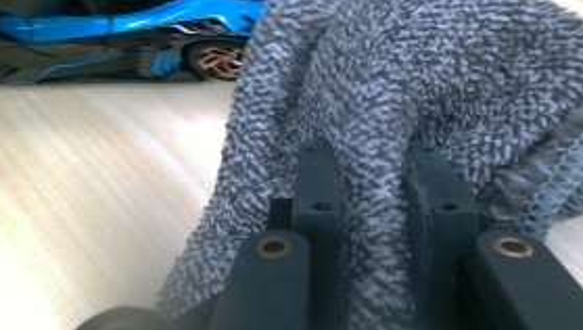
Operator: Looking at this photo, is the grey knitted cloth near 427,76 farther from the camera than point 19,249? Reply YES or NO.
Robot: NO
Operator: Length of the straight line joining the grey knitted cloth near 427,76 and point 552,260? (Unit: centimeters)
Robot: 3.7cm
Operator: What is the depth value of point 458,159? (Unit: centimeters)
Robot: 8.1cm
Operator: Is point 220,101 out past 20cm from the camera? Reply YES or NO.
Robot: NO
